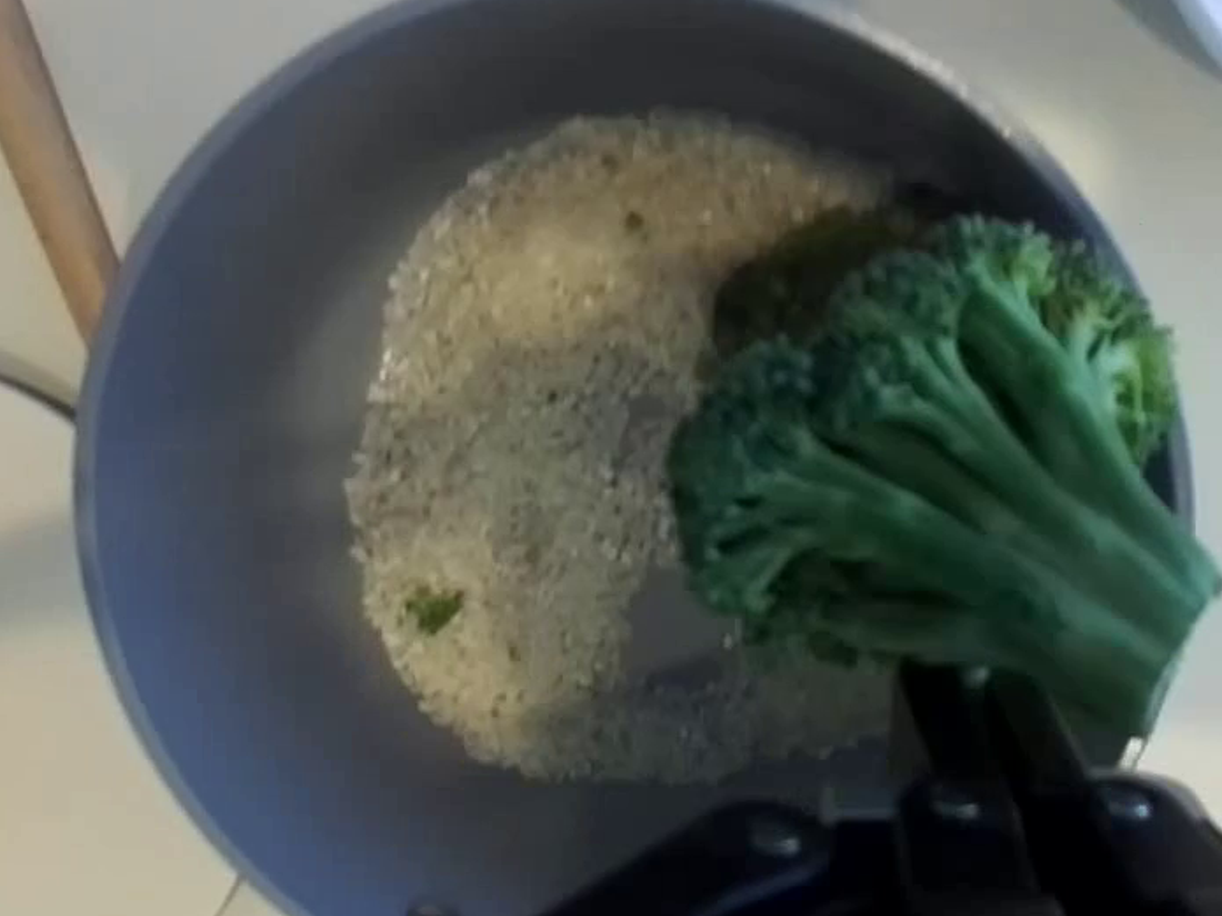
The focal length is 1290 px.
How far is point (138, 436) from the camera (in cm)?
23.0
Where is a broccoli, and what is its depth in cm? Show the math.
Pixel: (923, 519)
Opposite edges: (909, 660), (1019, 226)
Span in pixels = sqrt((1019 - 909)**2 + (660 - 226)**2) = 448 px
True span ~ 5.7 cm
Distance from the camera = focal length * true span / span in pixels = 1290 * 5.7 / 448 = 16.4 cm
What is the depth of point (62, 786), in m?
0.36
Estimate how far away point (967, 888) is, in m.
0.11
